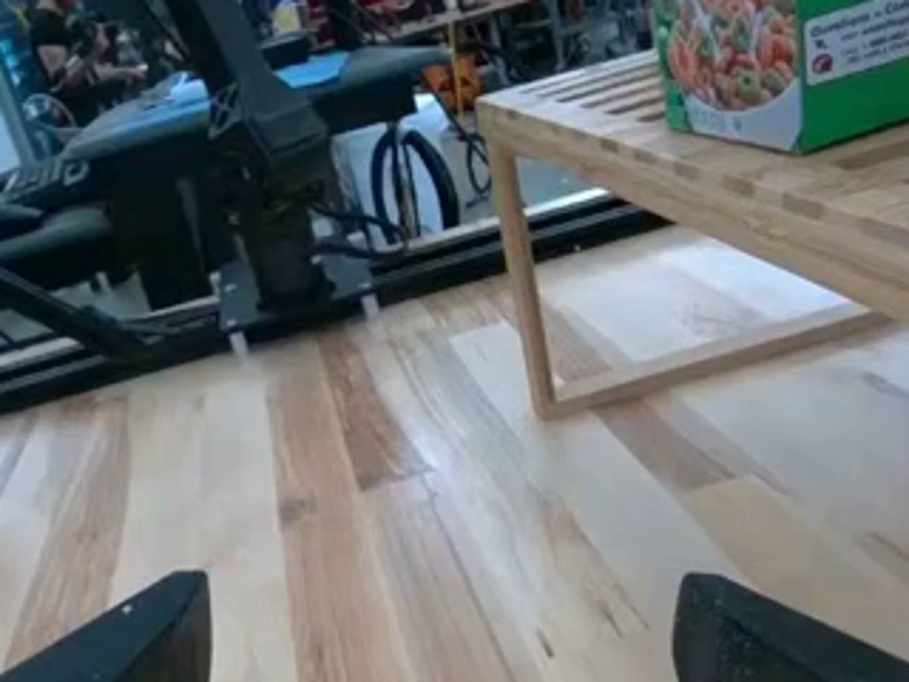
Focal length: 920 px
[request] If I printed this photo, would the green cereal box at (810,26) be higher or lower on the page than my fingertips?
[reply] higher
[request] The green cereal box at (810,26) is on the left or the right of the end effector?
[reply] right
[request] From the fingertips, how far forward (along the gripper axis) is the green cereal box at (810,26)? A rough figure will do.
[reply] approximately 127 millimeters
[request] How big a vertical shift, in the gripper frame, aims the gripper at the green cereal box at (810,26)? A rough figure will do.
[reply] up: 74 millimeters
